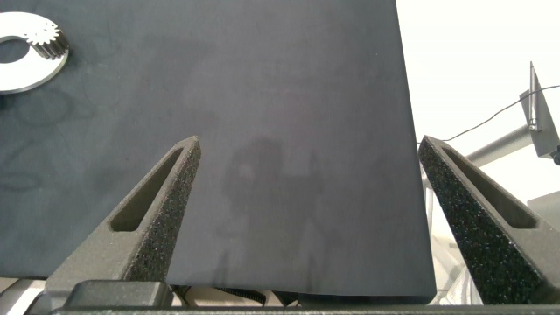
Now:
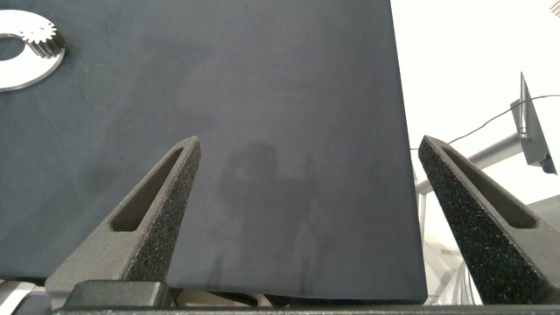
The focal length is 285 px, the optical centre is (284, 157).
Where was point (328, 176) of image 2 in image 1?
[333, 172]
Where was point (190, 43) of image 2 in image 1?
[192, 41]
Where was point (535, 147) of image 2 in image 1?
[545, 139]
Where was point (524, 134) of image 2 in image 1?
[534, 125]
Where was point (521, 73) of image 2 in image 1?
[531, 62]
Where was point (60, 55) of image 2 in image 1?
[64, 56]
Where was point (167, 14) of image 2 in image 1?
[169, 12]
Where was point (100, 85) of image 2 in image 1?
[103, 85]
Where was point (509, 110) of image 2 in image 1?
[518, 101]
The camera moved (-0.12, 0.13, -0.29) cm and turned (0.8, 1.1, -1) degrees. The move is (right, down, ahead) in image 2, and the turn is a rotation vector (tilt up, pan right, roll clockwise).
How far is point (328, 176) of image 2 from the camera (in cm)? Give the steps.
In image 1: (333, 172)
Lens distortion: small
Without the rotation = (333, 172) rotated by (-0.8, -1.1, 1) degrees = (327, 177)
Shift in x = 327 − 328 = -1 px, too small to triangulate
Depth by eye ≈ 40.5 cm
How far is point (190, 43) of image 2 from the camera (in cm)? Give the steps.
In image 1: (192, 41)
Lens distortion: small
Without the rotation = (192, 41) rotated by (-0.8, -1.1, 1) degrees = (188, 43)
Shift in x = 188 − 190 = -2 px, too small to triangulate
Depth by eye ≈ 45.8 cm
